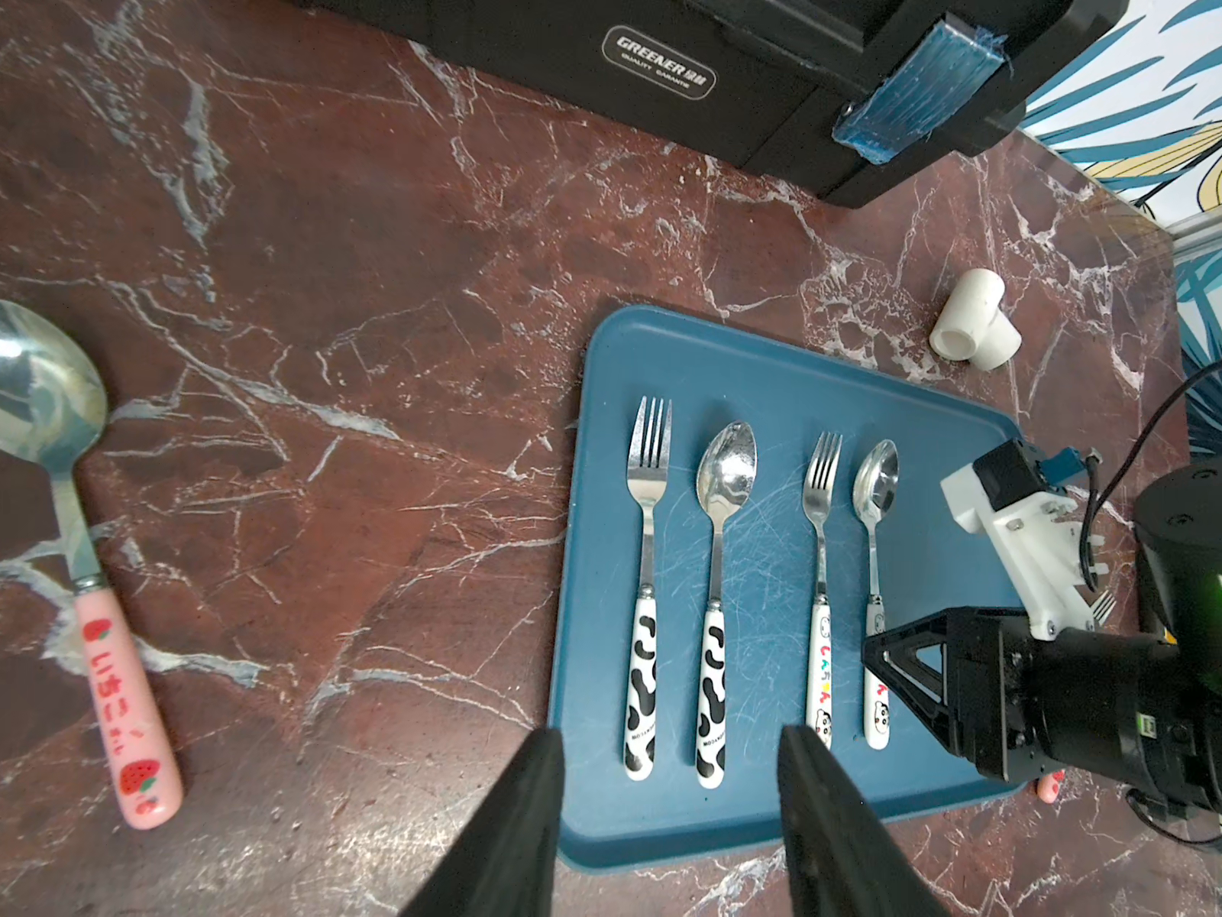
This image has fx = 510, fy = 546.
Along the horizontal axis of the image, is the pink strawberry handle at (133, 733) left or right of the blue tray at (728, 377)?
Left.
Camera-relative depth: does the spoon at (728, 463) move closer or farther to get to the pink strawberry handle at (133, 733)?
Closer.
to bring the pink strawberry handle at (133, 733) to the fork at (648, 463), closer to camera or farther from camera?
Farther.
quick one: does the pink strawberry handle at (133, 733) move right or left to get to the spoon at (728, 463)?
Right.
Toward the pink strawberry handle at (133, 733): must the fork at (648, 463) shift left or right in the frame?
Left.
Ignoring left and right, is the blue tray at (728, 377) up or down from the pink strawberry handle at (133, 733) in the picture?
Up.
